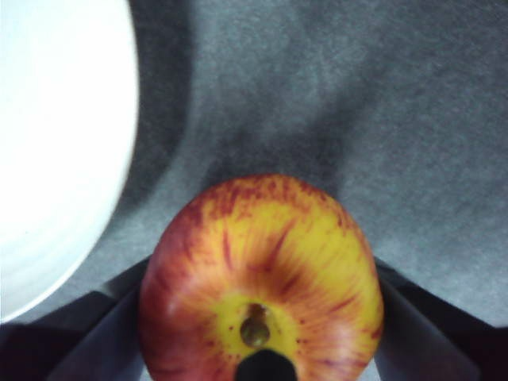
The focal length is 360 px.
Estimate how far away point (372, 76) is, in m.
0.13
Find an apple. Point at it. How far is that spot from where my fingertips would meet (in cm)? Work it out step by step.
Where the fingertips would meet: pixel (260, 258), depth ≈ 13.4 cm
Apple: pixel (262, 265), depth ≈ 8.3 cm
Forward = object depth - fingertip depth = 8.3 - 13.4 = -5.1 cm
Right of the fingertips ≈ 0.1 cm
Down from the fingertips ≈ -0.8 cm
Straight-line distance = √(forward² + right² + down²) = √((-5.1)² + 0.1² + (-0.8)²) = 5.2 cm
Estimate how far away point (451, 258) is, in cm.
15.5
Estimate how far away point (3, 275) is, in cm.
14.0
